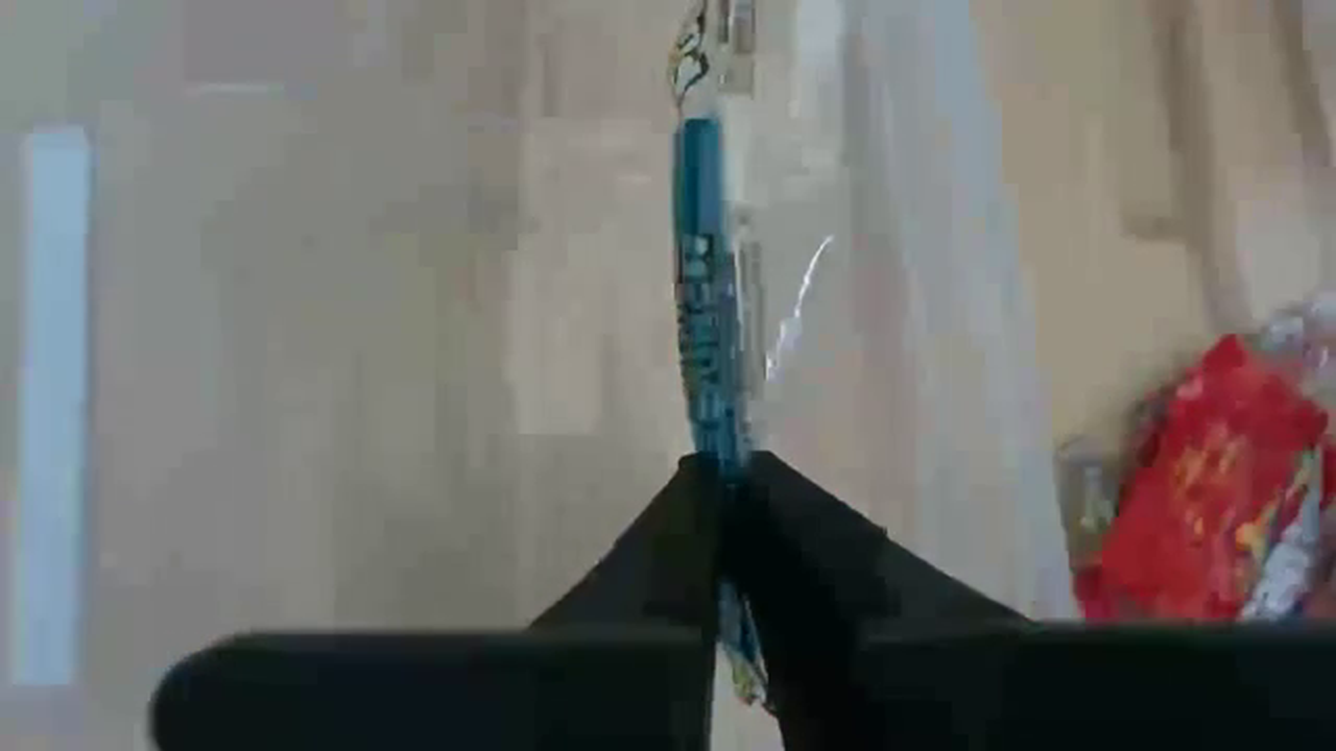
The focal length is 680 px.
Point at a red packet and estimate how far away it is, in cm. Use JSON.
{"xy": [1213, 497], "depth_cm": 18.7}
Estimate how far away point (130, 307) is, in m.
0.148
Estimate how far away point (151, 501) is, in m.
0.142
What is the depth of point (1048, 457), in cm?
18.8
